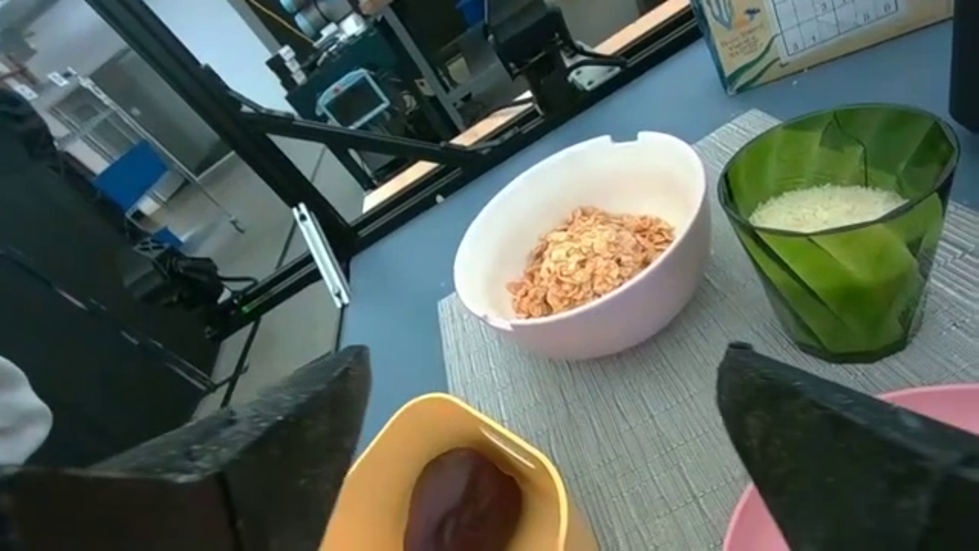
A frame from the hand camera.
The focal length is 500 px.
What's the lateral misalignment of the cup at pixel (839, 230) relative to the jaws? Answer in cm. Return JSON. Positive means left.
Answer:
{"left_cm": -12.7}
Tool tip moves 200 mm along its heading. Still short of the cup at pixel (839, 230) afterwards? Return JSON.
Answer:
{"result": false}
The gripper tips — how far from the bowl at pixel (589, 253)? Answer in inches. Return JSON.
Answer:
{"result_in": 9.5}
